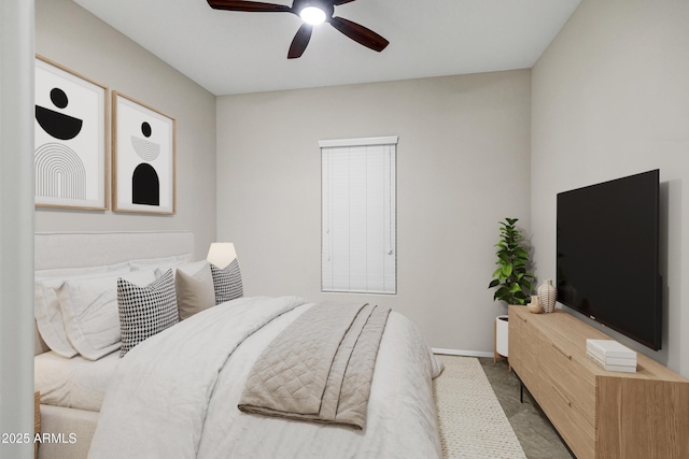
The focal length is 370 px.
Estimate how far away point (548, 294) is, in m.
2.771
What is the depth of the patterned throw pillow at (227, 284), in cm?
297.7
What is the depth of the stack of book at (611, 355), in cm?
169.0
